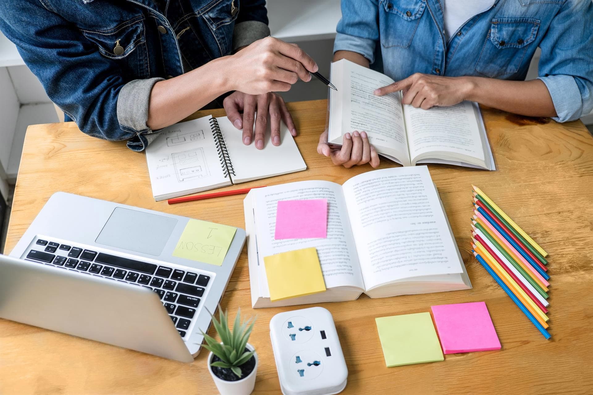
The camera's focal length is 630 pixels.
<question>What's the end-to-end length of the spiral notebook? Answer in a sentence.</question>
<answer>Lengthwise, the spiral notebook comes in at around 256 millimetres.</answer>
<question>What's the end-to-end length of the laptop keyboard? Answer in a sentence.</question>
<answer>Lengthwise, the laptop keyboard comes in at around 245 millimetres.</answer>
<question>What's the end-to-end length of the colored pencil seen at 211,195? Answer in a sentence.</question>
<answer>Lengthwise, the colored pencil seen at 211,195 comes in at around 157 millimetres.</answer>
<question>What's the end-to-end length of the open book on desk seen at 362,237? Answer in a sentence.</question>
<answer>Lengthwise, the open book on desk seen at 362,237 comes in at around 300 millimetres.</answer>
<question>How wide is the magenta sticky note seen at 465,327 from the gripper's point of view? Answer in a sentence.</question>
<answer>The real-world width of the magenta sticky note seen at 465,327 is close to 75 millimetres.</answer>
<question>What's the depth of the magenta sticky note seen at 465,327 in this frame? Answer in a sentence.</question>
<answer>The z-distance from the camera to the magenta sticky note seen at 465,327 is 862 millimetres.</answer>
